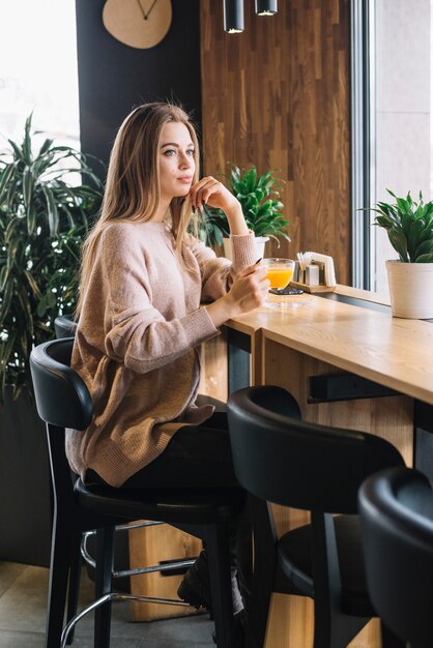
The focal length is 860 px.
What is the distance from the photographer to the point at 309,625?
2.25 metres

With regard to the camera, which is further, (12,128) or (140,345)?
(12,128)

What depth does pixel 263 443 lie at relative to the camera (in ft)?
4.59

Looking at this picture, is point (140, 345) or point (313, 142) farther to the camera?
point (313, 142)

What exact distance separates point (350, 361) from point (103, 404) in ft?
2.52

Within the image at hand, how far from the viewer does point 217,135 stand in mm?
4434

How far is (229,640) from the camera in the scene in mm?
1982

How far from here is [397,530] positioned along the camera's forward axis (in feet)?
3.17

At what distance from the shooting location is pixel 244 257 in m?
2.63

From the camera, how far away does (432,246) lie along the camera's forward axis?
7.16 feet

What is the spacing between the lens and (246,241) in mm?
2639

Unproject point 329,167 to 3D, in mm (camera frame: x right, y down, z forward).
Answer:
(551, -763, 4184)

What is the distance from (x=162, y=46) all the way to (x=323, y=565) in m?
3.65

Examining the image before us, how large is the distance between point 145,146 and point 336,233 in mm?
2044

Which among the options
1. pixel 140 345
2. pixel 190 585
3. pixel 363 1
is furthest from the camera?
pixel 363 1

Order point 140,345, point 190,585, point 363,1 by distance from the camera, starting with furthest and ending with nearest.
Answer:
point 363,1 → point 190,585 → point 140,345

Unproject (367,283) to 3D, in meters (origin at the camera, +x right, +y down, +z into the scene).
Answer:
(0.73, -0.20, 4.19)

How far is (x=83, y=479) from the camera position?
2113 millimetres

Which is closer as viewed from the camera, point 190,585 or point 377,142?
point 190,585

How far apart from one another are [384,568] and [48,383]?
3.89 ft

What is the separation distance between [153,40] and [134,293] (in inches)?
110

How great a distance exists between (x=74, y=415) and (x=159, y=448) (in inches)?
8.5

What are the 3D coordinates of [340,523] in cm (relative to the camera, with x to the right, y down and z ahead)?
(26, 41, 179)
